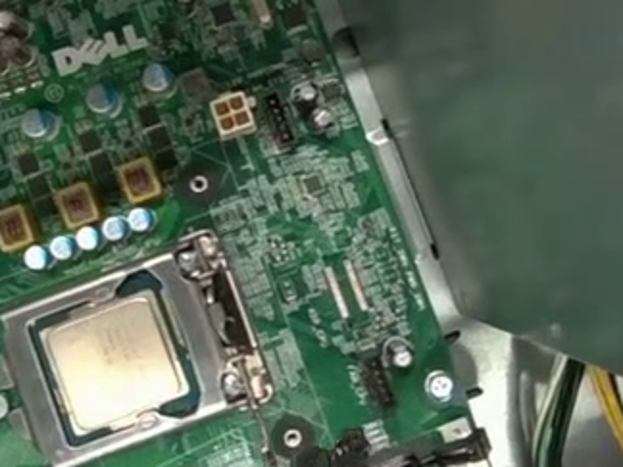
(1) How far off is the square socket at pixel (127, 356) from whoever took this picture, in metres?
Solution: 0.208 m or so.
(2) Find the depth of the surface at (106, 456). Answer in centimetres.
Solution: Somewhere near 21.2 cm.
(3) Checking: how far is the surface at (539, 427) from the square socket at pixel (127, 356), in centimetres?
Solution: Estimated: 11.4 cm.
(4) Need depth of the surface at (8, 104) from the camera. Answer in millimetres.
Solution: About 210 mm from the camera.
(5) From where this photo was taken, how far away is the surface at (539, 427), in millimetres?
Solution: That's 217 mm.
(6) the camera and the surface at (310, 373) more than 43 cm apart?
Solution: No.
